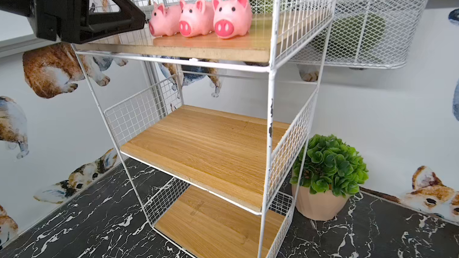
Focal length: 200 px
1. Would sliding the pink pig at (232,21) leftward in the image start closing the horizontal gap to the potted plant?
no
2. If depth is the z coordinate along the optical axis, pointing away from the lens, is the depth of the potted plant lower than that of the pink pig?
no
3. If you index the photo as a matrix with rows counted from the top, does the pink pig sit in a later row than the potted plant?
no
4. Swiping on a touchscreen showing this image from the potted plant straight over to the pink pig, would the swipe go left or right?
left
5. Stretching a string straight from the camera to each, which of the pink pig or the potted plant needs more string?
the potted plant
